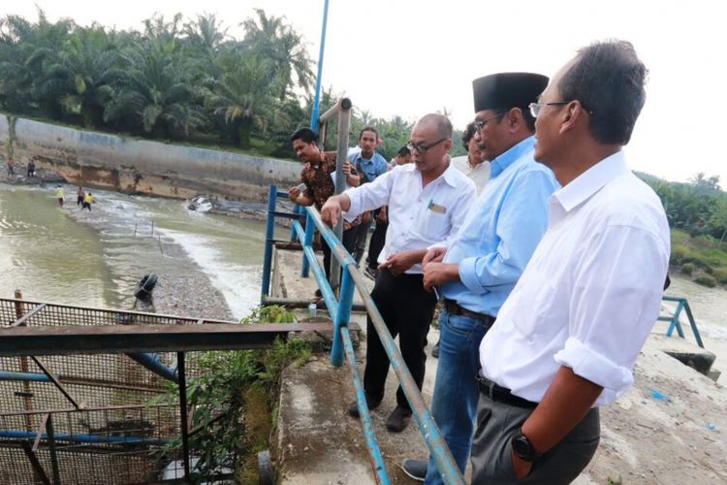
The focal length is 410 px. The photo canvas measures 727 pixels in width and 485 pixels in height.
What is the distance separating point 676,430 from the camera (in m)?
3.15

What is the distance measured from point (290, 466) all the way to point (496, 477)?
1197 millimetres

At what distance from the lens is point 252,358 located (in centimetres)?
317

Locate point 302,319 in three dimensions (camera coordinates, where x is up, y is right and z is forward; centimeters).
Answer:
(-66, -52, 349)

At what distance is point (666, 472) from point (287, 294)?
344 centimetres

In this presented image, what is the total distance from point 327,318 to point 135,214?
20.8 m

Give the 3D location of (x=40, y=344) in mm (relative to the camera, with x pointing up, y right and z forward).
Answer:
(-624, -1974, 2504)

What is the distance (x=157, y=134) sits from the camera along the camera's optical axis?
90.8ft

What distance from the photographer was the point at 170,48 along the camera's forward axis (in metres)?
28.1

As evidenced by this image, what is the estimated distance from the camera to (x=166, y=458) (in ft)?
11.9

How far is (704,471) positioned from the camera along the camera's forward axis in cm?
269

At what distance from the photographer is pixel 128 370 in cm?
386

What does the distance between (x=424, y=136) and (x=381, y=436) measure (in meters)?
1.64

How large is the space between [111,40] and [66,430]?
110 feet

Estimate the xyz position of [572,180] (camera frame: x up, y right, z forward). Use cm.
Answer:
(16, 53, 104)

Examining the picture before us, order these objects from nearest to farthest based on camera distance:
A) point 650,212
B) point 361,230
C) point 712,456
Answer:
point 650,212, point 712,456, point 361,230

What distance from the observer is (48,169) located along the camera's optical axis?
25.7 m

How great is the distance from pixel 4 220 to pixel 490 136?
21.5 metres

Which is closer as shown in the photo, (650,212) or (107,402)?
(650,212)

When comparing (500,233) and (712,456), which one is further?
(712,456)

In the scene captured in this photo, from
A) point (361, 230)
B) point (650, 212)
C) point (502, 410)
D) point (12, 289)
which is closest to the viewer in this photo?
point (650, 212)

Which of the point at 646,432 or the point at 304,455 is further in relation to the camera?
the point at 646,432

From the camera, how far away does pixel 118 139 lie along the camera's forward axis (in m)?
25.7
